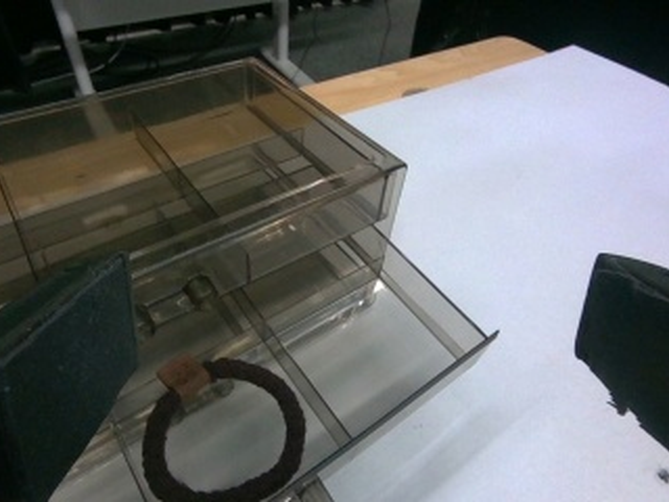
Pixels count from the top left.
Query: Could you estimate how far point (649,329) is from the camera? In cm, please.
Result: I'd say 7.2 cm.
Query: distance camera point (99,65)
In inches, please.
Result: Looks like 67.1 in.
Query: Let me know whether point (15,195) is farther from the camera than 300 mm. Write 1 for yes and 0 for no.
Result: 0
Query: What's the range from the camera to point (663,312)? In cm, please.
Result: About 7.0 cm.
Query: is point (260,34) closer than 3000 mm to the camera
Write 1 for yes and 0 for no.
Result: 1
